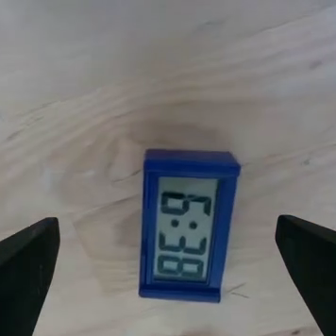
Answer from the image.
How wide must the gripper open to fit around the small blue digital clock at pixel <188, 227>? 1.4 in.
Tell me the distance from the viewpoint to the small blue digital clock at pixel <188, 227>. 5.1 in.
